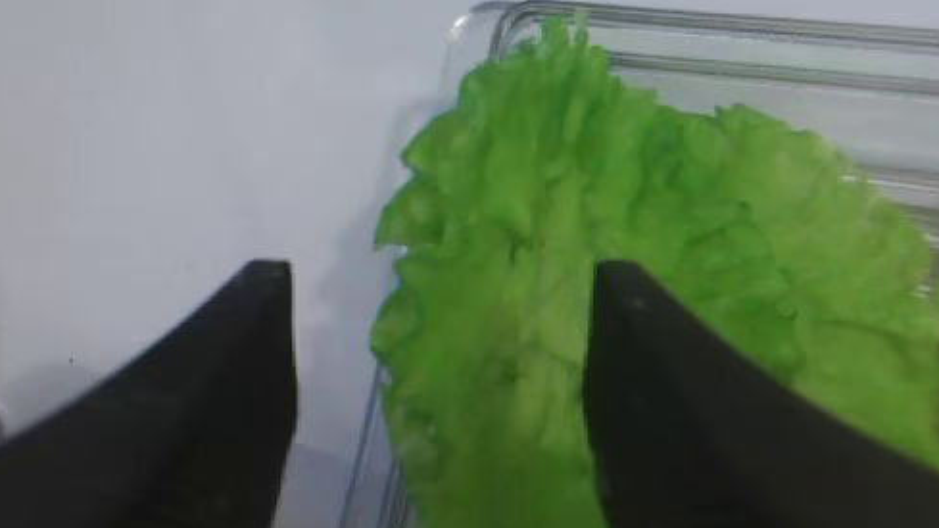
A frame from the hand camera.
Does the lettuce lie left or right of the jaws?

Right.

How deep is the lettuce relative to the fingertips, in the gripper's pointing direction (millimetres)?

67 millimetres.

